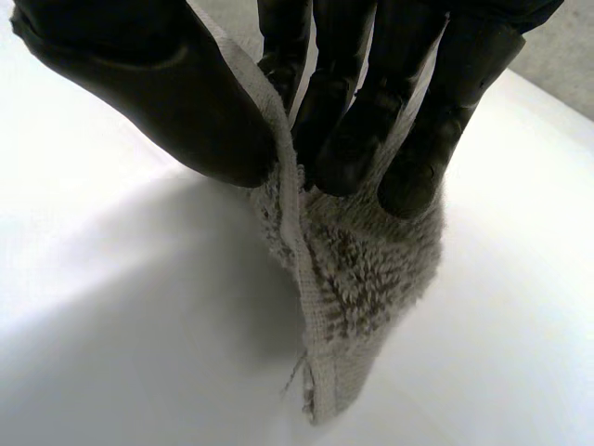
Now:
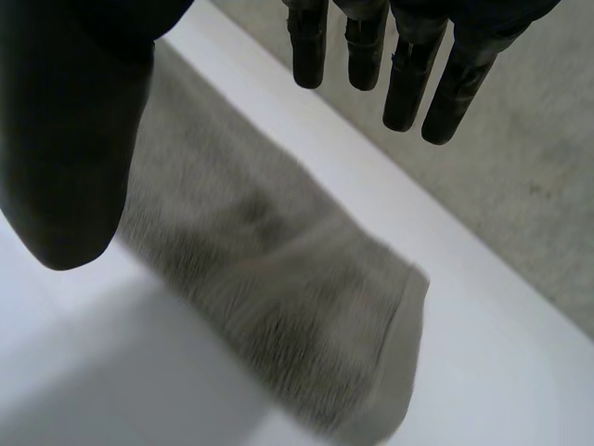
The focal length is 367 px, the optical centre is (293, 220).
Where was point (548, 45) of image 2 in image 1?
out of view
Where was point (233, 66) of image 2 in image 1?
out of view
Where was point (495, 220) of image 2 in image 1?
out of view
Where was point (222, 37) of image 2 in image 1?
out of view
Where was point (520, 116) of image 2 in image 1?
out of view
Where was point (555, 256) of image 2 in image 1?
out of view
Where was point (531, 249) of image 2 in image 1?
out of view
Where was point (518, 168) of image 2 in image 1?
out of view
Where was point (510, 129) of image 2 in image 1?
out of view
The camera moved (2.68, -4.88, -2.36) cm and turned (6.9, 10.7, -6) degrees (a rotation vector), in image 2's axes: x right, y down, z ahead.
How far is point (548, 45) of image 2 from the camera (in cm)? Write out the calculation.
In image 1: out of view, so can't triangulate
Depth by eye: about 47.1 cm
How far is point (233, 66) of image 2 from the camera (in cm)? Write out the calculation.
In image 1: out of view, so can't triangulate
Depth by eye: about 50.3 cm
